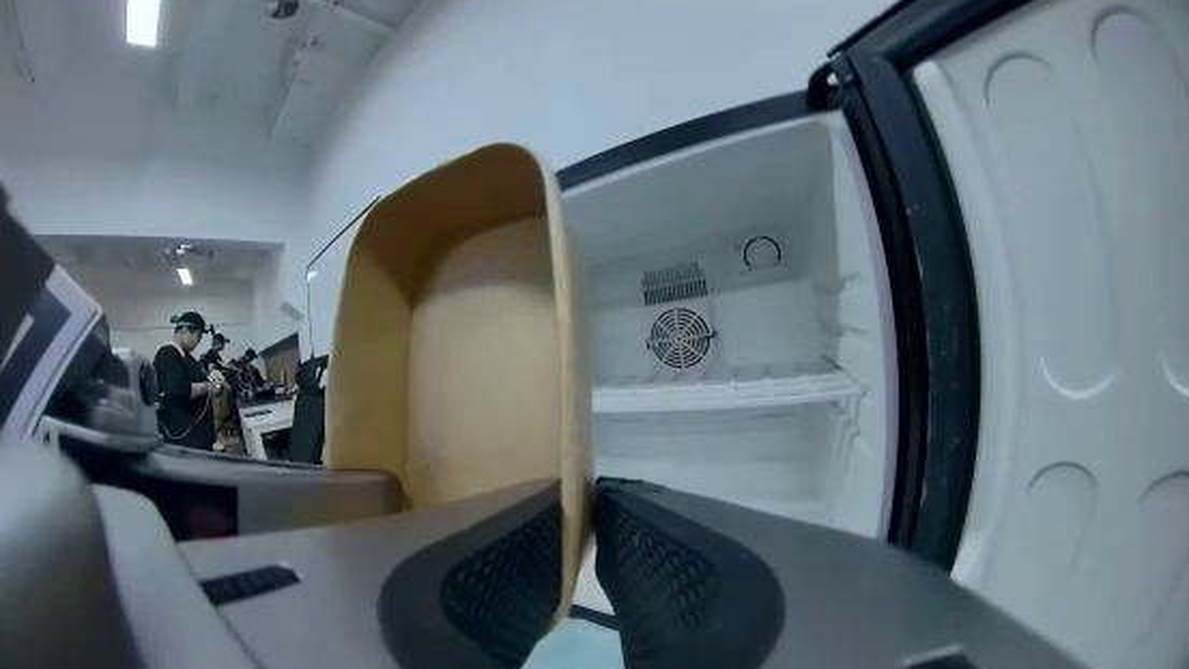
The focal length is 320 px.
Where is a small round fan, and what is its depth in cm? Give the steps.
Location: (678, 338)
Edge pixels: (657, 316), (702, 360)
Apparent span = √((702 − 657)² + (360 − 316)²) = 63 px
Real span ≈ 8.4 cm
Distance = focal length × real span ÷ apparent span = 320 × 8.4 ÷ 63 = 42.7 cm
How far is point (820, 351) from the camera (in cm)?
33.3
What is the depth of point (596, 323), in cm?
49.2
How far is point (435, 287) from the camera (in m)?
0.154
